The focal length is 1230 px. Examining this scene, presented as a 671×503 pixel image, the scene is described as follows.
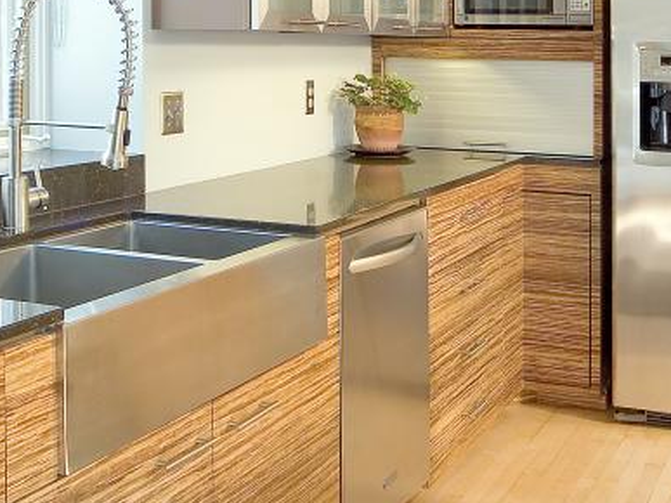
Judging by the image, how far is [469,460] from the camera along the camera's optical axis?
385 cm

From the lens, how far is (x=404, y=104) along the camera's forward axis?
419 cm

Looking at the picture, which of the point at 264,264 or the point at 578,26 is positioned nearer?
the point at 264,264

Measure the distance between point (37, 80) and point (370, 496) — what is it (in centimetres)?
134

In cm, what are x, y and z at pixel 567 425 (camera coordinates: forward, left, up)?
(421, -80, -60)

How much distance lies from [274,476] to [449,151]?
2189mm

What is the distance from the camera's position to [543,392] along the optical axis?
173 inches

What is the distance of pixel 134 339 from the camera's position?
6.63 feet

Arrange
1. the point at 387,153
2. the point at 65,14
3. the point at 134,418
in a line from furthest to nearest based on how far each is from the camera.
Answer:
the point at 387,153 > the point at 65,14 > the point at 134,418

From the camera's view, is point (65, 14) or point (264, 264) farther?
point (65, 14)

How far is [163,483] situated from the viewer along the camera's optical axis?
2150mm

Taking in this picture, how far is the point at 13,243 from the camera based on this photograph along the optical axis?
249 cm

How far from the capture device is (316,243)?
2.65 meters

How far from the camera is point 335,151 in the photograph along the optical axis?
14.0 feet

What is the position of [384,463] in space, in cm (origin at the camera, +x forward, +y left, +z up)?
(313, -12, -54)

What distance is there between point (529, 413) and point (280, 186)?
58.5 inches

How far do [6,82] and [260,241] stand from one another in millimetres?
814

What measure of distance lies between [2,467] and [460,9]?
3.02m

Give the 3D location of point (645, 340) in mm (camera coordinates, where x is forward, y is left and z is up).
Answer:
(4176, -1060, -306)

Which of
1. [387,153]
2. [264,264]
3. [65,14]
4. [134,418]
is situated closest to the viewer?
[134,418]

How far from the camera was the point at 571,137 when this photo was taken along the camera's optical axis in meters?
4.31

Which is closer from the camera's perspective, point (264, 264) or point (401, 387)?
point (264, 264)

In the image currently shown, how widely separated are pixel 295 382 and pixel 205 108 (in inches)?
43.3
